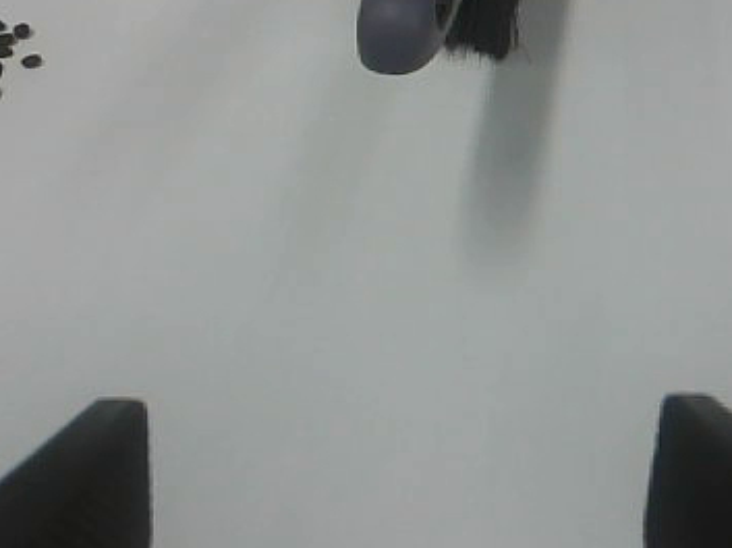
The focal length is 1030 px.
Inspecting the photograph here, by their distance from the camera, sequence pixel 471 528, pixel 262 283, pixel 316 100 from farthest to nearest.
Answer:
pixel 316 100
pixel 262 283
pixel 471 528

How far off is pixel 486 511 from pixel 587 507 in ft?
0.114

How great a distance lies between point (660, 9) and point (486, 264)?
18.3 centimetres

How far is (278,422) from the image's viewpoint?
0.385m

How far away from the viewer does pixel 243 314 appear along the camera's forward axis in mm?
413

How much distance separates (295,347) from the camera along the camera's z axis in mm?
403

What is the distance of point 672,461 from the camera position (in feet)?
0.367

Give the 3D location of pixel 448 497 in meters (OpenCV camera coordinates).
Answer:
(0.029, 0.077, 0.365)

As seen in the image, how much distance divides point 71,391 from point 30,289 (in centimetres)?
5.3

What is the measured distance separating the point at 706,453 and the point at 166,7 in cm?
46.9

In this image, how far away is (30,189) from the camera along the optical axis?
457mm

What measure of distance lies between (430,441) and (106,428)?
0.277 meters

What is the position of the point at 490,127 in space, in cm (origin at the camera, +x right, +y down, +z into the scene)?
(5.7, -6.6, 46.6)

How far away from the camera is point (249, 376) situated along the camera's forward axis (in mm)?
396

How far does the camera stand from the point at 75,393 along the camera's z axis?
1.302 ft

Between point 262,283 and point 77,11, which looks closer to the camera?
point 262,283

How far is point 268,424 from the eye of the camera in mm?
385

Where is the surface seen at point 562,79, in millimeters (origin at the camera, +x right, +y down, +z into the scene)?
(93, -91, 481)

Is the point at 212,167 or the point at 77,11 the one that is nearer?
the point at 212,167

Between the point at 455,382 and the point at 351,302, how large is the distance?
54mm

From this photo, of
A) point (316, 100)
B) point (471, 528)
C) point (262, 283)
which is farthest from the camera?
point (316, 100)

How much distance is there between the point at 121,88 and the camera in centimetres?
49.1
